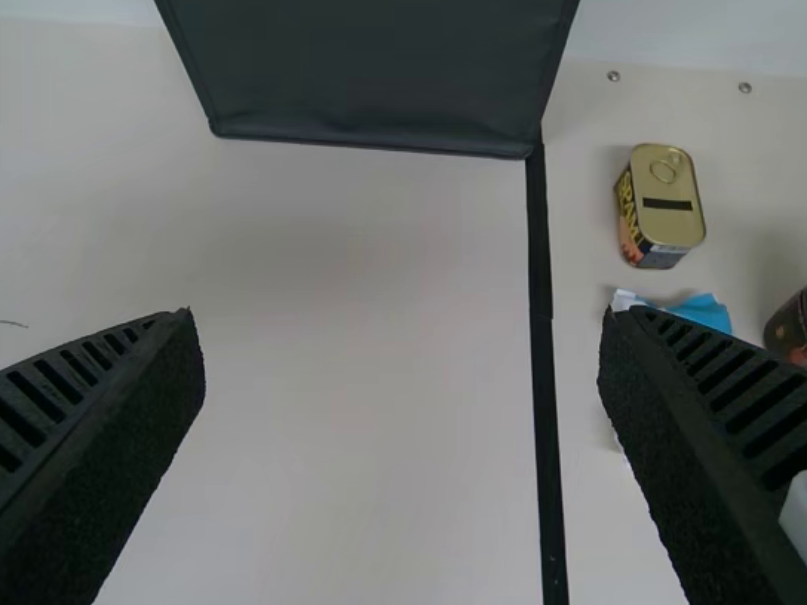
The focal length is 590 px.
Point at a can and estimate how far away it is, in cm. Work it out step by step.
Location: (657, 192)
Endpoints: (653, 144), (665, 267)
Span in pixels = √((665 − 653)² + (267 − 144)²) = 124 px
Actual span ≈ 10.6 cm
Depth = focal length × actual span ÷ span in pixels = 590 × 10.6 ÷ 124 = 50.4 cm
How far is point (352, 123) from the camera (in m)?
0.512
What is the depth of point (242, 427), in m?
0.419
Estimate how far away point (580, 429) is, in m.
0.436
